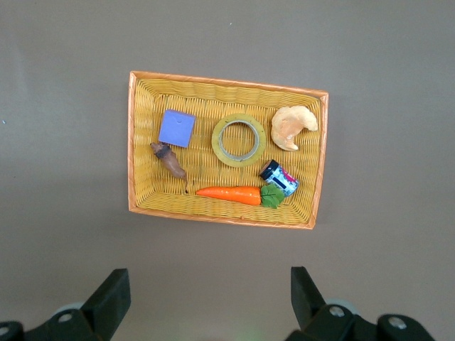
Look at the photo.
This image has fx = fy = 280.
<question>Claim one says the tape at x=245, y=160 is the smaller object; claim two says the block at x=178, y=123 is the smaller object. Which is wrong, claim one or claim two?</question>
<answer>Claim one</answer>
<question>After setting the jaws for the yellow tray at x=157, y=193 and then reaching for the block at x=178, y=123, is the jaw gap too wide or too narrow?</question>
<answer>Too wide</answer>
